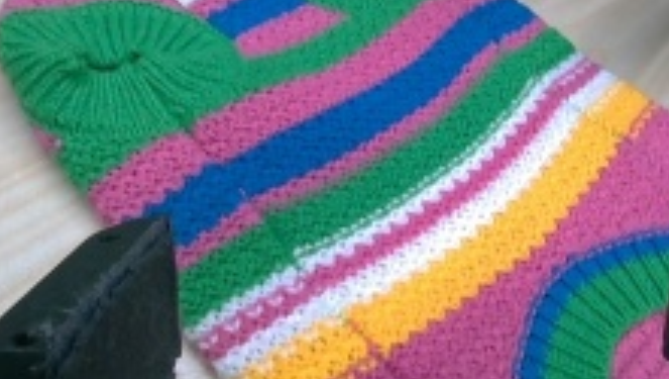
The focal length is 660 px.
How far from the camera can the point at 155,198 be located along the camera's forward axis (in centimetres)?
16.8

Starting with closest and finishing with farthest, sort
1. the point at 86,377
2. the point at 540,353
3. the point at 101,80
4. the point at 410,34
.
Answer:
the point at 86,377 → the point at 540,353 → the point at 101,80 → the point at 410,34

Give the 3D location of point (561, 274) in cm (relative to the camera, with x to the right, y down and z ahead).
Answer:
(6.1, 2.3, 17.2)

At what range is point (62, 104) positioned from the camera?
6.84 inches

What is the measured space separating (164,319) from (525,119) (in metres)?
0.142

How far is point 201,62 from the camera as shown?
0.189 m

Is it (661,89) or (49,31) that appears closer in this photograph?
(49,31)

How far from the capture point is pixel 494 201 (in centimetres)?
18.2

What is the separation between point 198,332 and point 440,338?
5.7cm

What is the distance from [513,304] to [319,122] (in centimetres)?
7.2

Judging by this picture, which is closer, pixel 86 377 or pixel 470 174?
pixel 86 377

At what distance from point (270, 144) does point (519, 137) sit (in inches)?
2.96

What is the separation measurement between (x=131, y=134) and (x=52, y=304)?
10.6 cm

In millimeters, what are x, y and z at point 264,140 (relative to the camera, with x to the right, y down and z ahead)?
(-18, -13, 179)

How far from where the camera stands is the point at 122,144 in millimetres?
172

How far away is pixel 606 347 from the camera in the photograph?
0.161 meters

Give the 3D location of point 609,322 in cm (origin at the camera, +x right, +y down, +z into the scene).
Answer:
(7.1, 3.4, 16.5)

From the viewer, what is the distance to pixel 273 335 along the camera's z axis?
15.1 centimetres

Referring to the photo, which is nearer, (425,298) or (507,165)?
(425,298)

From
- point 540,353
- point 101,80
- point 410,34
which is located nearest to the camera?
point 540,353

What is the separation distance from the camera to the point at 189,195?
0.554 ft

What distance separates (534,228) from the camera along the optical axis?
179 millimetres
